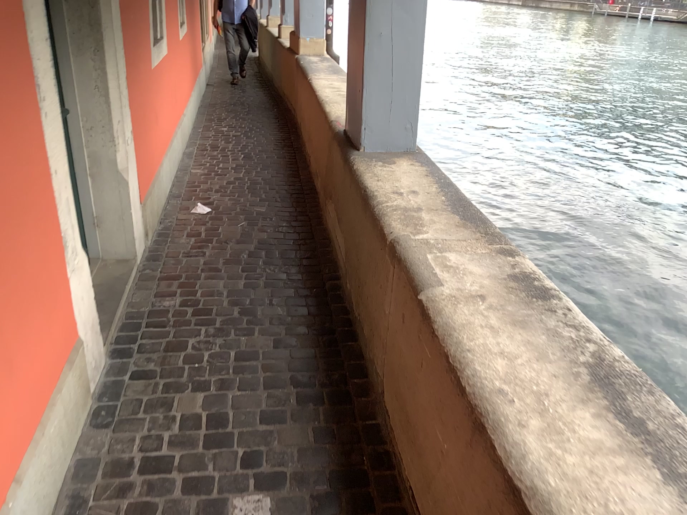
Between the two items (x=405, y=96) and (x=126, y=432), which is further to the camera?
(x=405, y=96)

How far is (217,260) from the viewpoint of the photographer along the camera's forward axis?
3117 millimetres

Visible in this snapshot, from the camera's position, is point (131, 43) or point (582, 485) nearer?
point (582, 485)

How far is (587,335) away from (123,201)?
2.28 m

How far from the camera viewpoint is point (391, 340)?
1.93 meters

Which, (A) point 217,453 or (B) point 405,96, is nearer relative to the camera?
(A) point 217,453

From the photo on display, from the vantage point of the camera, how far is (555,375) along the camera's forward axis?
1263 millimetres

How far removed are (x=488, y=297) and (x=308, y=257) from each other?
1.75 meters

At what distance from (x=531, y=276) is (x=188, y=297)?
1639 millimetres

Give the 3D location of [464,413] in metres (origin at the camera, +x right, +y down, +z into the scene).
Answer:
(0.27, 0.33, 1.23)

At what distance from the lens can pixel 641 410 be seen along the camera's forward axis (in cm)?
117

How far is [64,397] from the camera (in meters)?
1.71

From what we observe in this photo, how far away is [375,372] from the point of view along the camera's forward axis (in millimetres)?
2168

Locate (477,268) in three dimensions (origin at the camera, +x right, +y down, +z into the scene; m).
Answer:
(0.43, 0.03, 1.74)

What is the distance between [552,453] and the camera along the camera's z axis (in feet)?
3.41

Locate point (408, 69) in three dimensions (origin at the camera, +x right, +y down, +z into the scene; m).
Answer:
(0.34, -0.91, 2.76)

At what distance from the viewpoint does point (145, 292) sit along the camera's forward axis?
2756mm

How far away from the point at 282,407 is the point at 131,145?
61.5 inches

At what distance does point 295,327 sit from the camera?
8.32 ft

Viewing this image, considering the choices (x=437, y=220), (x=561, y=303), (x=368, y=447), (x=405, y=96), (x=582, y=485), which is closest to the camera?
(x=582, y=485)

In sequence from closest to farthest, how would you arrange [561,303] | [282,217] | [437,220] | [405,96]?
[561,303]
[437,220]
[405,96]
[282,217]

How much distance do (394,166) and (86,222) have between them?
1459 mm

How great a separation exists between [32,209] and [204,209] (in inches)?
90.1
